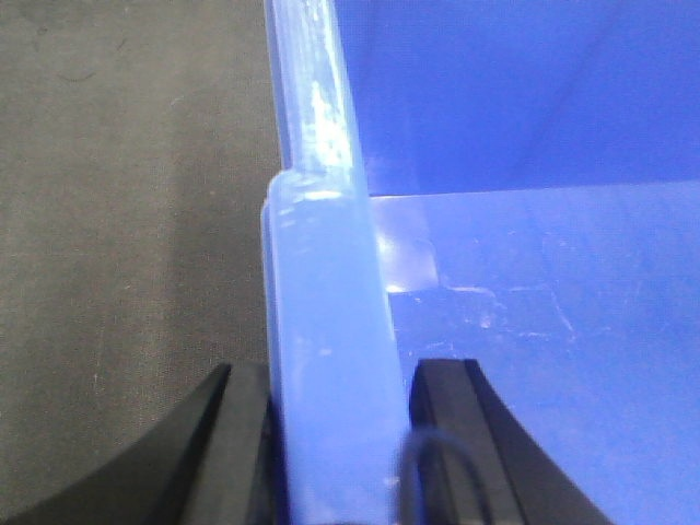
1. Please compare the spot at pixel (270, 447) and the spot at pixel (115, 350) and say which is nearer to the camera.
A: the spot at pixel (115, 350)
B: the spot at pixel (270, 447)
B
2. So how far away from us is the spot at pixel (552, 252) in this picture?
A: 574 millimeters
B: 319 millimeters
B
3. distance from the spot at pixel (270, 447) to the spot at pixel (395, 16)?
A: 176 millimeters
B: 706 millimeters
C: 352 millimeters
D: 88 millimeters
A
4. Which one's nearer, the spot at pixel (657, 294) or the spot at pixel (327, 470)?
A: the spot at pixel (327, 470)
B: the spot at pixel (657, 294)
A
5. Please determine how far apart the spot at pixel (327, 470) and the spot at pixel (319, 445) are. (in mm)
4 millimeters
